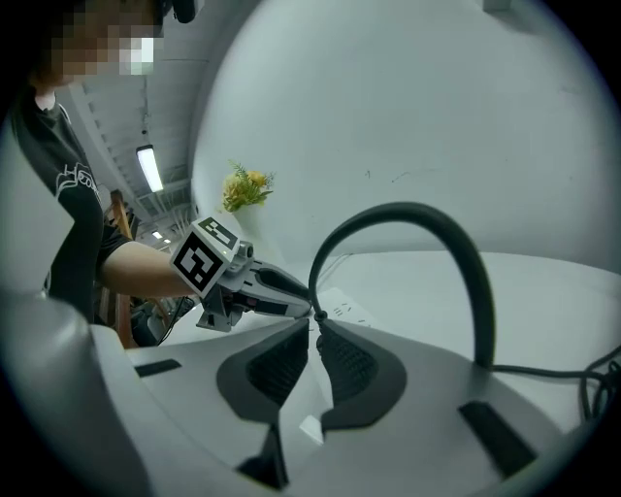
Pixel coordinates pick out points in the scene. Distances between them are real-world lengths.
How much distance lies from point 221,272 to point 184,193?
3811mm

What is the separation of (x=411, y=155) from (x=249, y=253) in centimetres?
39.0

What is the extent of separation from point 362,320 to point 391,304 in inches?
2.90

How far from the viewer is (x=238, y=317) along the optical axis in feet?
0.64

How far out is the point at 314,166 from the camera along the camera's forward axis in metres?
0.44

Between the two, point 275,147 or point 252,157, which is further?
point 252,157

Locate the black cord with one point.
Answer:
[408,209]

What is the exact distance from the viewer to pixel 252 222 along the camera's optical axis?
36.6cm

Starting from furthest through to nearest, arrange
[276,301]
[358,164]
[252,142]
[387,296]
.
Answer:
[252,142] > [358,164] > [387,296] > [276,301]

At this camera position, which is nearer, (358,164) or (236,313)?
(236,313)

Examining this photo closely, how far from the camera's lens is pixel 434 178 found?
247 millimetres

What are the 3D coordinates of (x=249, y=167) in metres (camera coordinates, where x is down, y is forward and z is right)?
(-0.420, 0.679, -0.324)

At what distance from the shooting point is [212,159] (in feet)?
3.34

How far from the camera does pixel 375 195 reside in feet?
1.17

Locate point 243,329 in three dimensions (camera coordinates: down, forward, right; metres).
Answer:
(0.164, 0.254, -0.137)

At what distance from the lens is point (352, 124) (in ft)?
1.02

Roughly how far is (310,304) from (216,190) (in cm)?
143.3

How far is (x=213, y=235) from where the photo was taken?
157 mm
